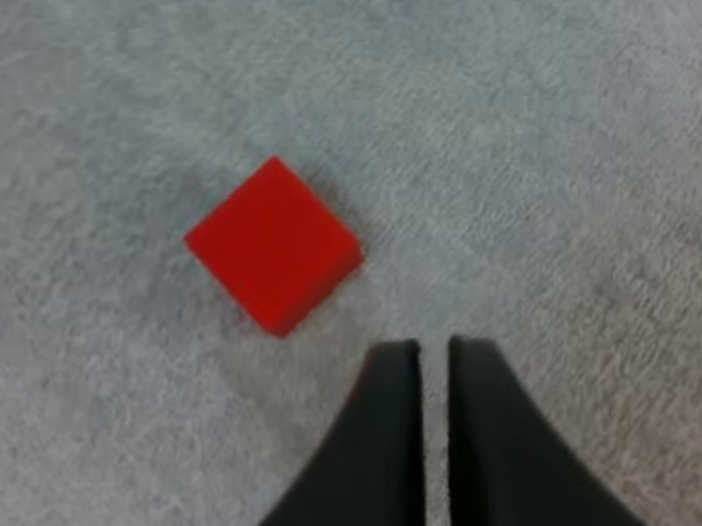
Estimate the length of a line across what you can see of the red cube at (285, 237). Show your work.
True size ~ 3.9 cm
Edge pixels: (227, 293), (323, 202)
Apparent size = sqrt((323 - 227)**2 + (293 - 202)**2) = 132 px
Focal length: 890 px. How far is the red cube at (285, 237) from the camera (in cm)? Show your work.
Distance from the camera = focal length * true size / apparent size = 890 * 3.9 / 132 = 26.3 cm
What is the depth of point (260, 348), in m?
0.298
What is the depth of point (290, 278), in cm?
26.5
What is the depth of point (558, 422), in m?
0.291
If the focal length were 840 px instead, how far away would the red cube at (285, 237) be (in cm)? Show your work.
Distance from the camera = focal length * true size / apparent size = 840 * 3.9 / 132 = 24.8 cm
